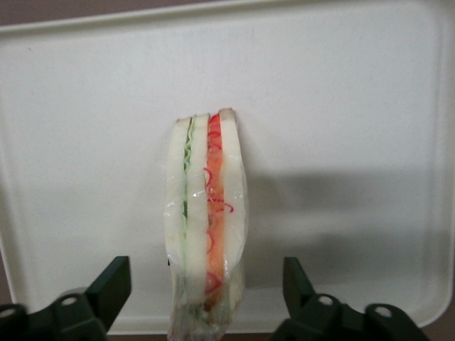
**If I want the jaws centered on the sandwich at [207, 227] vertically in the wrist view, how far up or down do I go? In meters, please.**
0.024 metres up relative to the gripper axis.

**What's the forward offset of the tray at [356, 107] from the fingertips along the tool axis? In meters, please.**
0.064 metres from the fingertips.

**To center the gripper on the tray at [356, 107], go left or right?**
Right, as far as I can tell.

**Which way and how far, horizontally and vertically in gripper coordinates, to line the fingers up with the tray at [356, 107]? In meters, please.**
Shift 0.111 metres right and 0.094 metres up.

